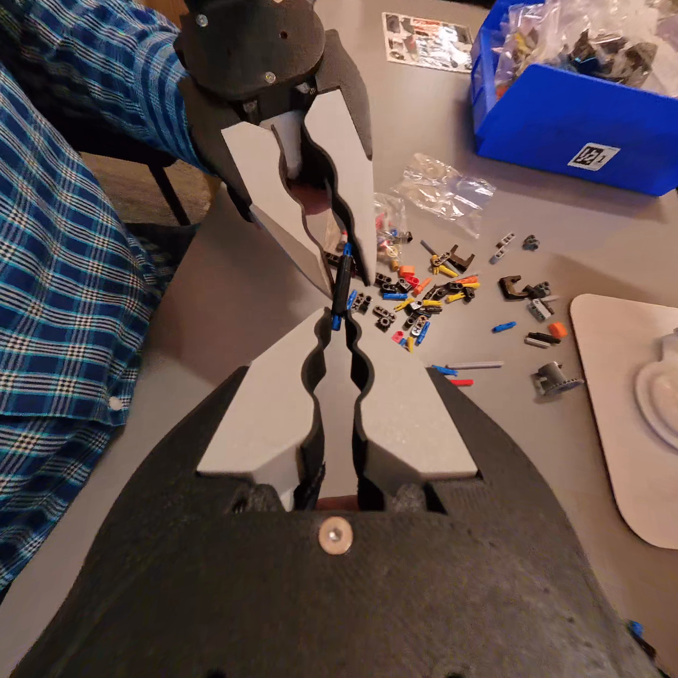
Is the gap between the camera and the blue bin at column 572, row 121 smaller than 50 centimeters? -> yes
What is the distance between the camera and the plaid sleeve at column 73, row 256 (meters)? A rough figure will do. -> 0.18 meters
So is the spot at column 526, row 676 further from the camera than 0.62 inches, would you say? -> yes
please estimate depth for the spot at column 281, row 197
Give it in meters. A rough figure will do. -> 0.15 meters
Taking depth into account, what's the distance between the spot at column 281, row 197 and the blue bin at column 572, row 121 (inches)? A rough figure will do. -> 15 inches
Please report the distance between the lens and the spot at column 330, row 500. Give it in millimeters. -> 208 millimeters
